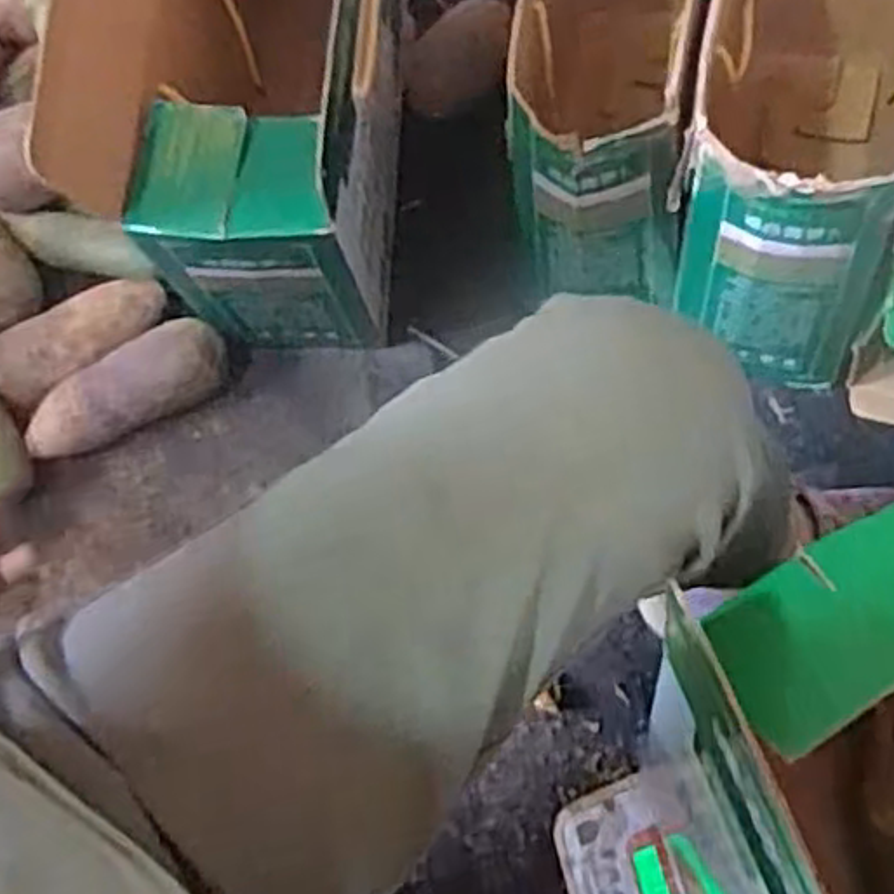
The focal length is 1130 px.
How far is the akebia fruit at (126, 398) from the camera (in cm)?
93.1
